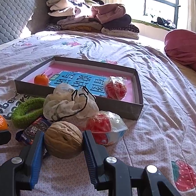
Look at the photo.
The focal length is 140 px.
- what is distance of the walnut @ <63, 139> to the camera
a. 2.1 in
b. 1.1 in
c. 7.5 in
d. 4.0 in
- d.
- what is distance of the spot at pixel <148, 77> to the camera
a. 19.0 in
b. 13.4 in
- a.
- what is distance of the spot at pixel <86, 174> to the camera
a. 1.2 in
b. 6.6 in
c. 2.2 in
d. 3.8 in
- b.
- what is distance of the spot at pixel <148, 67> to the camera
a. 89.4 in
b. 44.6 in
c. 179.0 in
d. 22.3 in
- d.
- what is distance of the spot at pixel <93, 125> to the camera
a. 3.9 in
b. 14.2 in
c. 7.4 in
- c.
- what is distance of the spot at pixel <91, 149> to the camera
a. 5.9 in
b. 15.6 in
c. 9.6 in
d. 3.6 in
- d.
